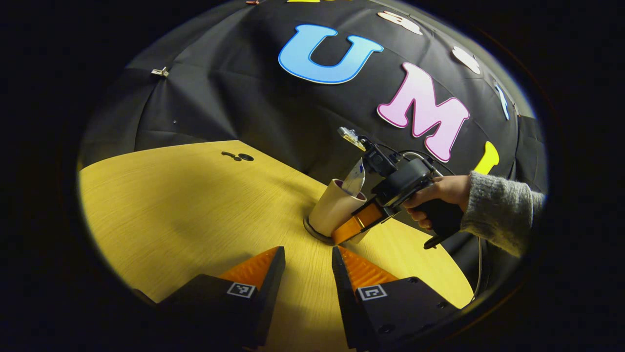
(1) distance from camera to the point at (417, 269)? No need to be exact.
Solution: 0.29m
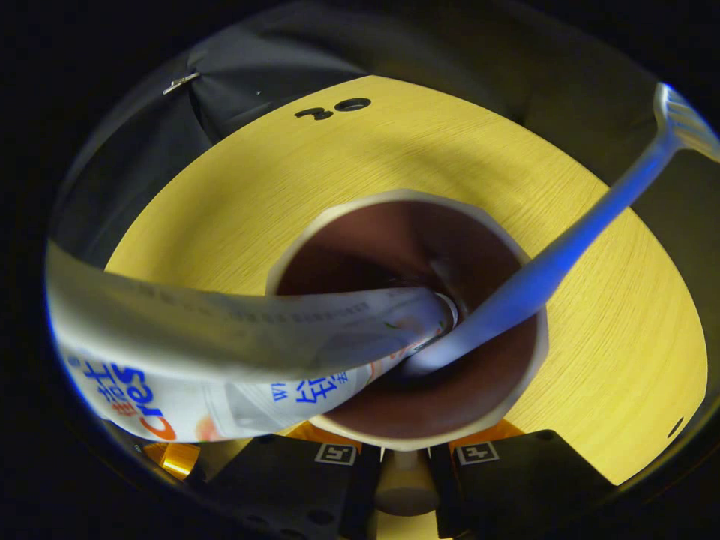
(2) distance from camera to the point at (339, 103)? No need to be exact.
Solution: 0.32m
